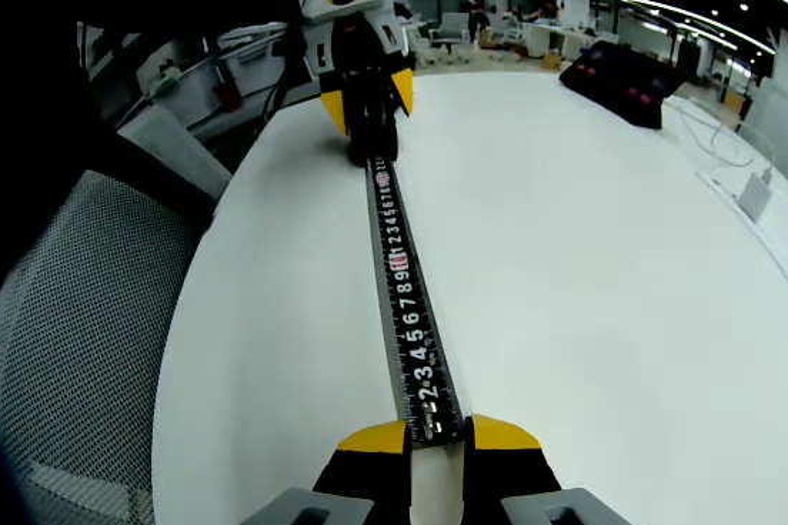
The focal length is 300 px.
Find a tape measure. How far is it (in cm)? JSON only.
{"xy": [433, 417], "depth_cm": 11.8}
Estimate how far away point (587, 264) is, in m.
0.18
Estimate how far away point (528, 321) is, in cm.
15.8
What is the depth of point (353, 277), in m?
0.19
